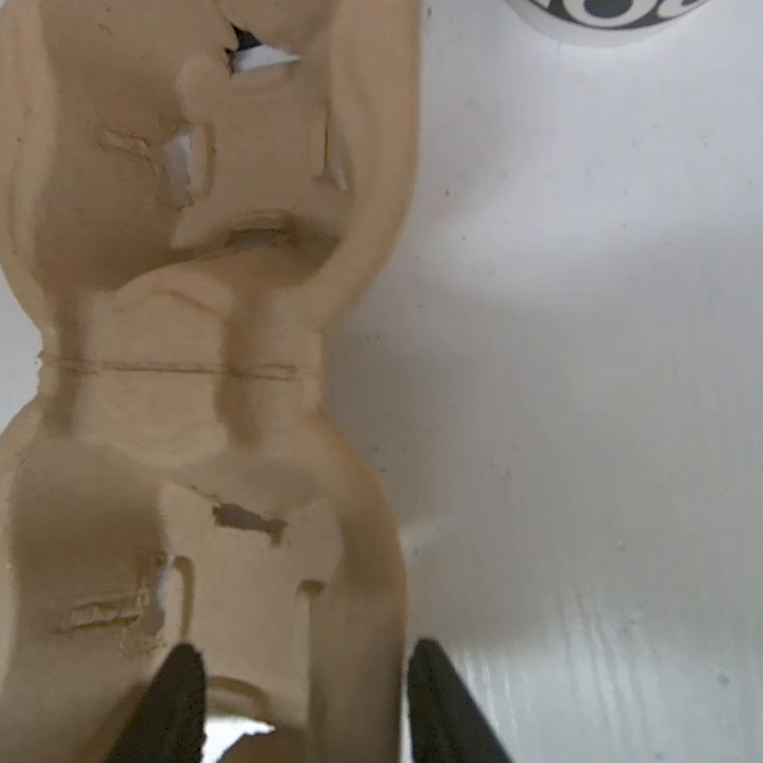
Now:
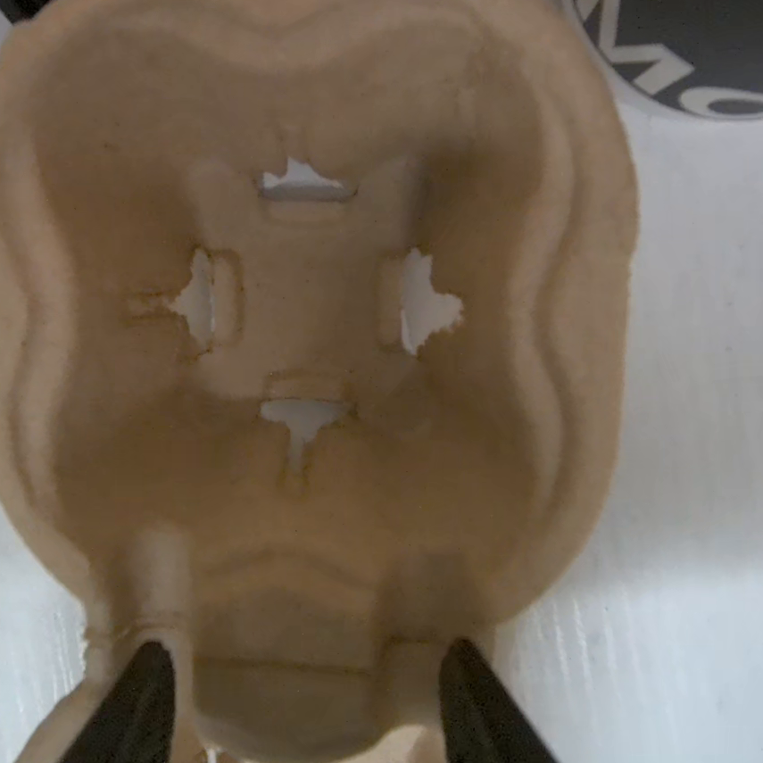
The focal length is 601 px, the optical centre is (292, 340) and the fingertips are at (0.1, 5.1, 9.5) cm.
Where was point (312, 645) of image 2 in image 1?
[181, 351]
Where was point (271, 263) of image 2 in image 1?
[235, 126]
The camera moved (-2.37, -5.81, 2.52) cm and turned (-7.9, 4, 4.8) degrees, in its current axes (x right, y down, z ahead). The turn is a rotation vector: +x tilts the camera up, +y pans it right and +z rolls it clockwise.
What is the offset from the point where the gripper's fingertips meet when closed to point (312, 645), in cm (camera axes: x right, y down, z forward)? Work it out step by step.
Same point in image 1: (181, 351)
Lens distortion: small
With the camera's turn undone = (181, 351) rotated by (7.9, -4, -4.8) degrees = (134, 279)
Parallax in y = 279 − 645 = -366 px
Pixels from centre = 279 − 340 = -61 px
Depth = (focal length × move down − pixels from centre × move ahead) ÷ parallax = (601 × (-5.81) − (-61) × 2.52) ÷ (-366) = (-3491.81 − (-153.72)) ÷ (-366) = -3338.09 ÷ (-366) = 9.1 cm
Right of the camera ≈ 0.3 cm
Down from the camera ≈ 4.3 cm
Offset = (right, down, depth) − fingertips = (0.3, 4.3, 9.1) − (0.1, 5.1, 9.5) = (0.2, -0.8, -0.4) cm
Between the fingers? yes
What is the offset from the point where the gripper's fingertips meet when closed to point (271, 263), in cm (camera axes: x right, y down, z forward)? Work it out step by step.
Same point in image 1: (235, 126)
Lens distortion: small
With the camera's turn undone = (235, 126) rotated by (7.9, -4, -4.8) degrees = (165, 32)
Parallax in y = 32 − 263 = -231 px
Pixels from centre = 32 − 340 = -308 px
Depth = (focal length × move down − pixels from centre × move ahead) ÷ parallax = (601 × (-5.81) − (-308) × 2.52) ÷ (-231) = (-3491.81 − (-776.16)) ÷ (-231) = -2715.65 ÷ (-231) = 11.8 cm
Right of the camera = (x − centre x) × depth ÷ focal length = (271 − 292) × 11.8 ÷ 601 = -0.4 cm
Down from the camera = (y − centre y) × depth ÷ focal length = (263 − 340) × 11.8 ÷ 601 = -1.5 cm
Offset = (right, down, depth) − fingertips = (-0.4, -1.5, 11.8) − (0.1, 5.1, 9.5) = (-0.5, -6.6, 2.3) cm
Between the fingers? no
